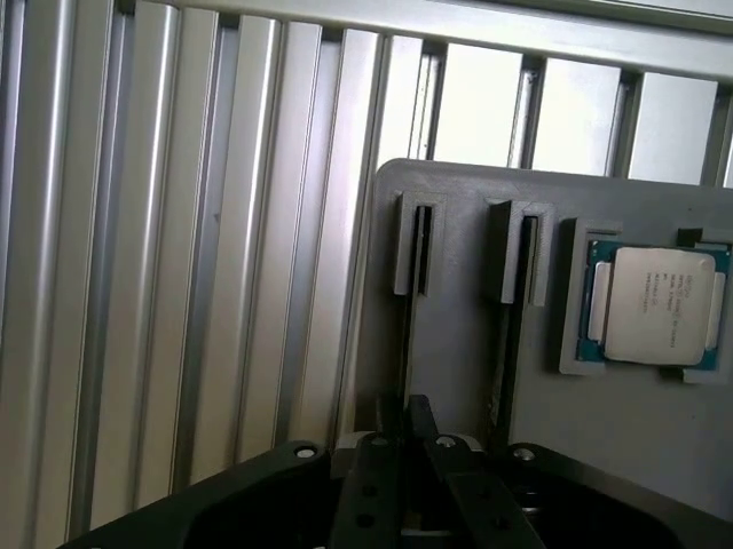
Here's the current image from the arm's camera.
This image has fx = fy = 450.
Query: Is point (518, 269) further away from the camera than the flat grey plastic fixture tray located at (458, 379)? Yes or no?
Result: No
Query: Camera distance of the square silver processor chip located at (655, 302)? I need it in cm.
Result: I'd estimate 16.0 centimetres.
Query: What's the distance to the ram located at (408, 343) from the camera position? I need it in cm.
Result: Estimated at 15.4 centimetres.
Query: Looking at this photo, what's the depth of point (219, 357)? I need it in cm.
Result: 18.0 centimetres or so.
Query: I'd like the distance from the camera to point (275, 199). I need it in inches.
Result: That's 7.0 inches.
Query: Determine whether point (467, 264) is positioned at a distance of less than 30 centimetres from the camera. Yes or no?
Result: Yes
